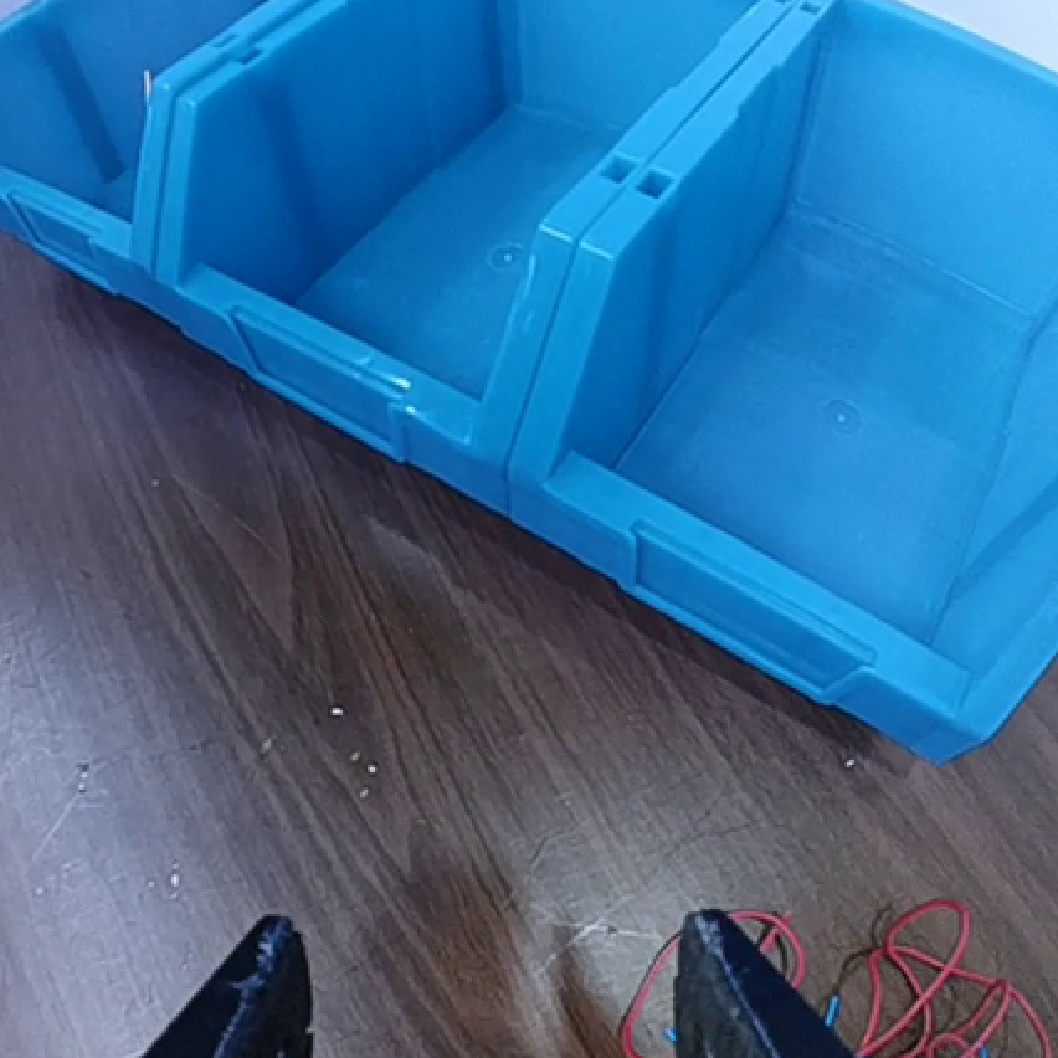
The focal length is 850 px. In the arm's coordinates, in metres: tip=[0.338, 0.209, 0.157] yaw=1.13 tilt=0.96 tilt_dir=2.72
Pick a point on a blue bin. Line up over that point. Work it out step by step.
Blue bin: pixel (845, 401)
Going straight down, the gripper lands at: (510, 968)
Error right in the image ~ 0.134 m
Error up in the image ~ 0.189 m
Image right, in the arm's axes = (cos(yaw), sin(yaw)) = (cos(1.13), sin(1.13)) = (0.427, 0.904)
Image up, in the arm's axes = (-sin(yaw), cos(yaw)) = (-0.904, 0.427)
Move = error right * image right + error up * image up = 0.134 * (0.427, 0.904) + 0.189 * (-0.904, 0.427) = (-0.114, 0.202) m
Goal = tip + move = (0.338, 0.209) + (-0.114, 0.202) = (0.224, 0.411) m
Length of the move = sqrt((-0.114)**2 + 0.202**2) = 0.232 m
Lined up before the move (within 0.02 m)? 0.232 >= 0.02, so no
